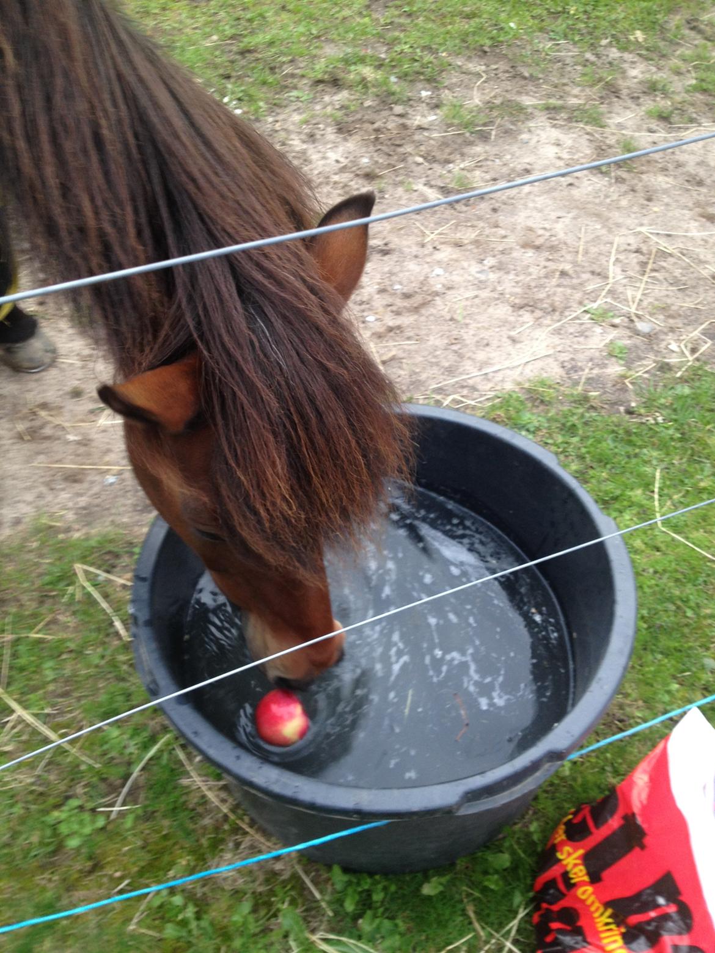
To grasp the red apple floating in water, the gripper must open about 8 cm.
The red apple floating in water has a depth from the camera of 124 cm.
